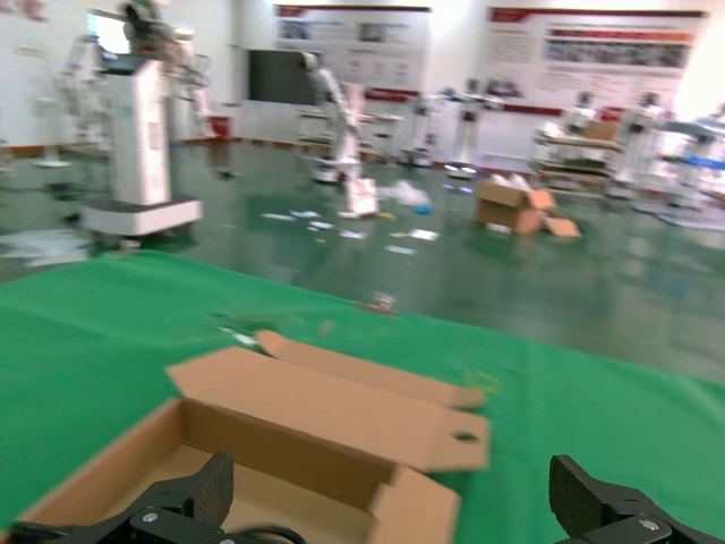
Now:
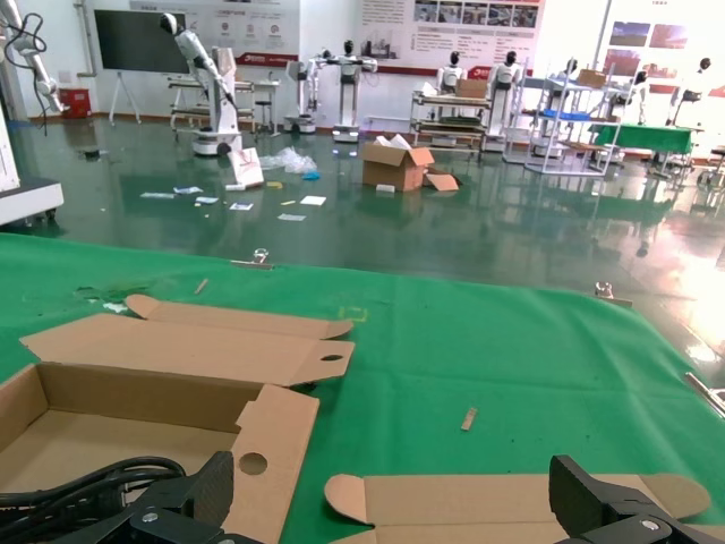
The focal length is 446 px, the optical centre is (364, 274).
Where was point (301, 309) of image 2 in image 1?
[426, 368]
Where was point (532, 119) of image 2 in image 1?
[668, 165]
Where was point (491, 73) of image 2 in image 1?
[624, 114]
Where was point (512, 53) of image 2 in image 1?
[651, 94]
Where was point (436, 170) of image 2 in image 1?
[554, 214]
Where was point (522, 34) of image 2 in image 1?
[664, 74]
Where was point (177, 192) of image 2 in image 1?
[295, 215]
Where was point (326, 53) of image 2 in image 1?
[450, 91]
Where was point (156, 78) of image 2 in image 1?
[289, 109]
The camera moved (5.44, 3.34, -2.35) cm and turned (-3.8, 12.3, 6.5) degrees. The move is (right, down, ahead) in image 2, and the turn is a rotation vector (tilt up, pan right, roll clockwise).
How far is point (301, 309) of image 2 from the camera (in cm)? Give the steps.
Same point in image 1: (426, 368)
Lens distortion: small
With the camera's turn undone = (426, 368) rotated by (3.8, -12.3, -6.5) degrees = (338, 335)
Disparity in x = 338 - 301 = 37 px
Pixels from centre = 338 - 364 = -26 px
Depth = (focal length · move right - pixels from centre · move ahead) / disparity = (446 · 5.44 - (-26) · (-2.35)) / 37 = (2426.24 - 61.1) / 37 = 2365.14 / 37 = 63.9 cm
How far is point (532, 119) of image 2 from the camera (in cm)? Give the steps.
Same point in image 1: (668, 165)
Lens distortion: small
With the camera's turn undone = (668, 165) rotated by (3.8, -12.3, -6.5) degrees = (534, 121)
Disparity in x = 534 - 532 = 2 px, too small to triangulate
Estimated depth ≈ 520.8 cm
